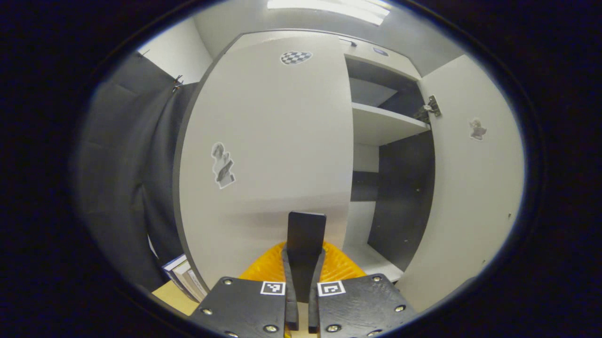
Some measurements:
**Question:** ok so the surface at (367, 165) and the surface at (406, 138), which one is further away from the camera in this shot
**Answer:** The surface at (367, 165).

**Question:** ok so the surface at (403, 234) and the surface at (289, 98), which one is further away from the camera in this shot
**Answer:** The surface at (403, 234).

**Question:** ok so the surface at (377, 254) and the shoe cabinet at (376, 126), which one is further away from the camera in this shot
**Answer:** The surface at (377, 254).

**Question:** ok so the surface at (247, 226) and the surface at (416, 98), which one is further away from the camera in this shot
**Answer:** The surface at (416, 98).

